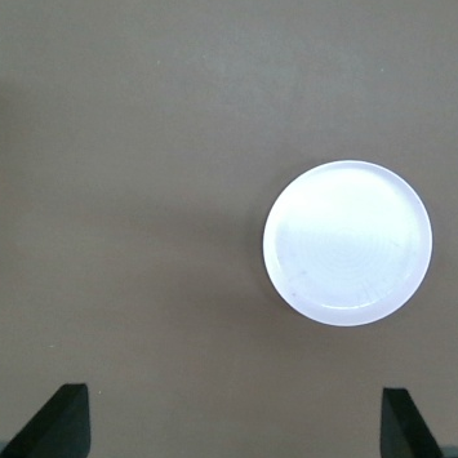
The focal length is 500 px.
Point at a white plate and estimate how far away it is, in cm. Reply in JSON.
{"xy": [348, 235], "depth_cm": 55.6}
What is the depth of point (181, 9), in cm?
52.6
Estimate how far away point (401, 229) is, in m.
0.55
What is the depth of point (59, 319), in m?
0.57
